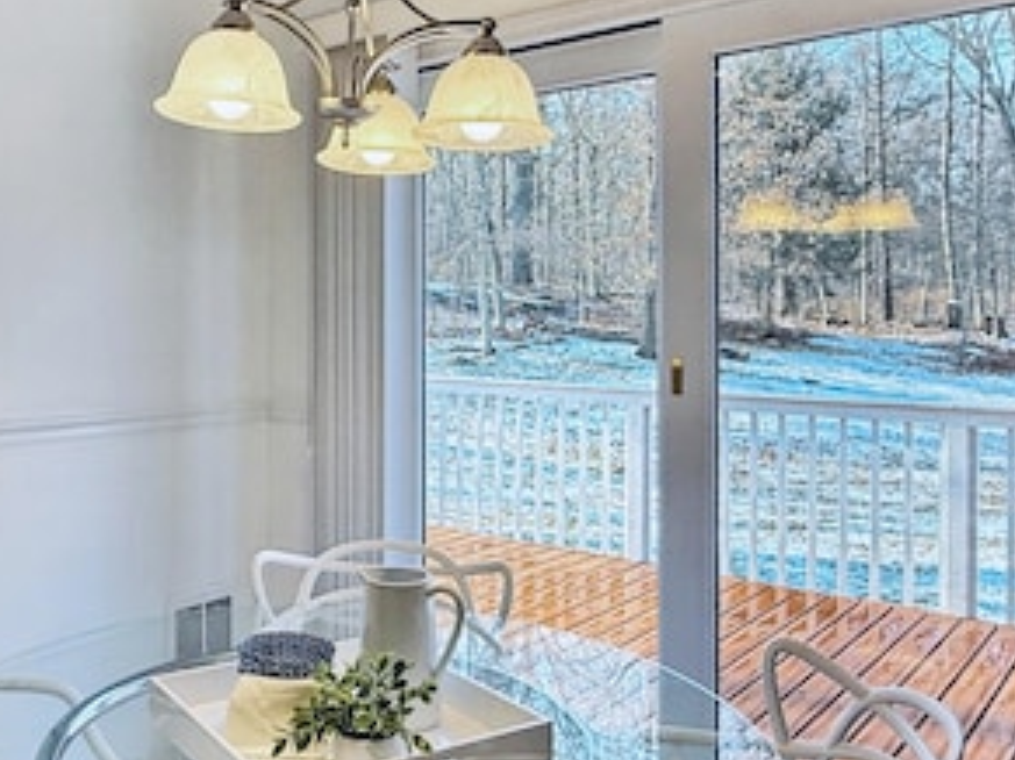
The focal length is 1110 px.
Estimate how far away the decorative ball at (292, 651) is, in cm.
162.9
